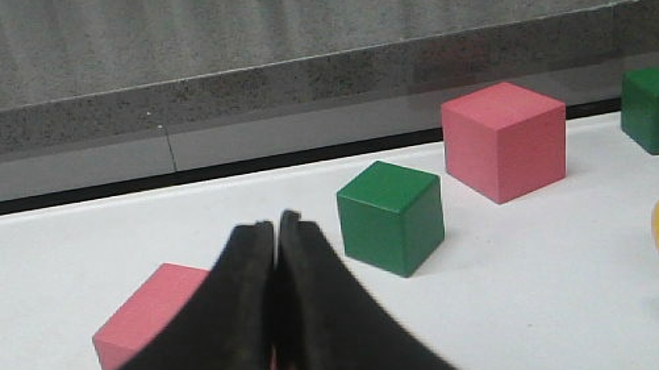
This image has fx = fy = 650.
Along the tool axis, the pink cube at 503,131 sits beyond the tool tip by 30.5 centimetres.
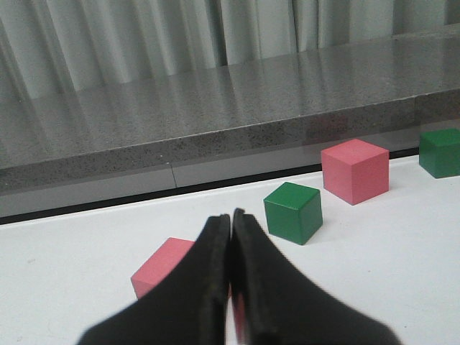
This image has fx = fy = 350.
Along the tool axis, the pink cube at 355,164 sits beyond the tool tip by 30.6 centimetres.
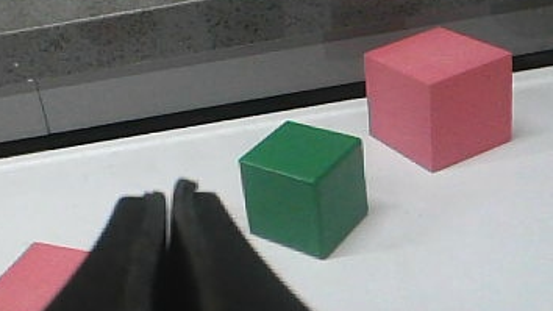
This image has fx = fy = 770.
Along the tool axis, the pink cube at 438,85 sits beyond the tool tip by 30.6 centimetres.
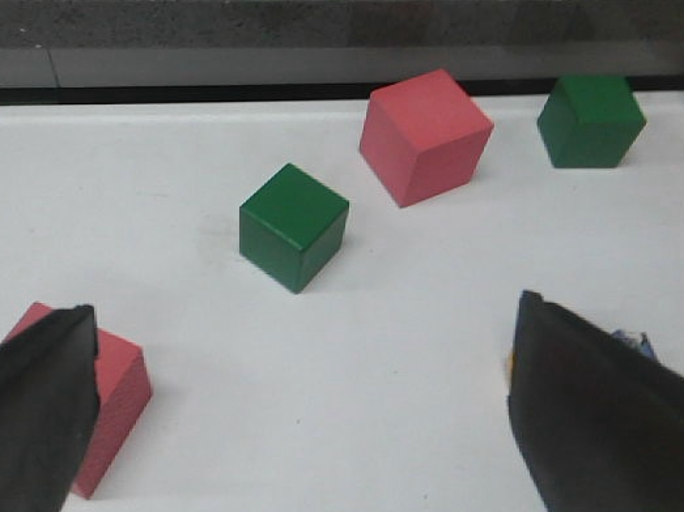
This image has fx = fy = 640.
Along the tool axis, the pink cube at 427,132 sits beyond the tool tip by 30.0 centimetres.
